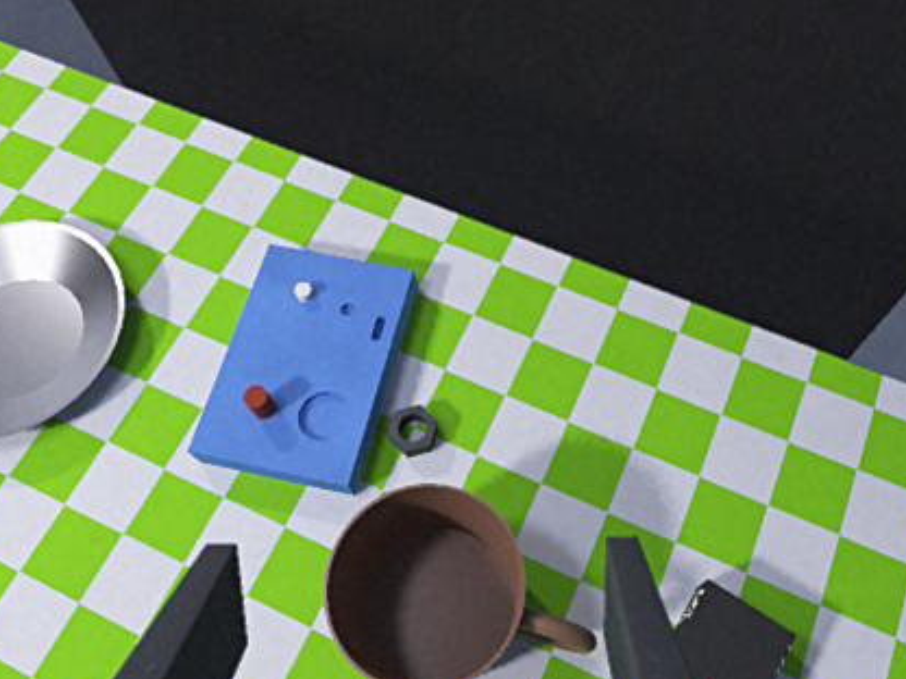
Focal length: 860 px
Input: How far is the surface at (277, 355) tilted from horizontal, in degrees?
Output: 0°
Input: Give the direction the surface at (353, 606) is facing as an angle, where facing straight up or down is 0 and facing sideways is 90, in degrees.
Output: 84°
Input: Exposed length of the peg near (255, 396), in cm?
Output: 2.0 centimeters
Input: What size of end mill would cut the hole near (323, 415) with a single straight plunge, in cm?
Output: 3.0 centimeters
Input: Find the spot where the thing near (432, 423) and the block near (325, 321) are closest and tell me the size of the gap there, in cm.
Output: 1.1 centimeters
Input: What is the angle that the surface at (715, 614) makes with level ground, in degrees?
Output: 0°
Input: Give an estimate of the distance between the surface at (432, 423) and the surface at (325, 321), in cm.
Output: 9.1 centimeters
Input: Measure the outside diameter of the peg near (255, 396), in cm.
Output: 1.3 centimeters
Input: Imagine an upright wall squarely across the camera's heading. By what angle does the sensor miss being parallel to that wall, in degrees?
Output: 65°
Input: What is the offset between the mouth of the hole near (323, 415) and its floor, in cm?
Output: 0.4 centimeters
